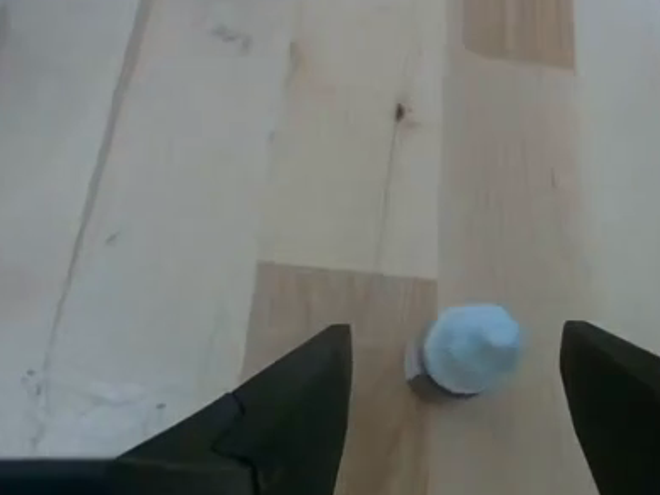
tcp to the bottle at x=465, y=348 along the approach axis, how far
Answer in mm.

about 16mm

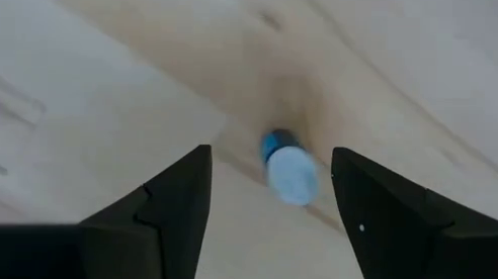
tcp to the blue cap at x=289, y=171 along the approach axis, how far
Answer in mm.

about 13mm

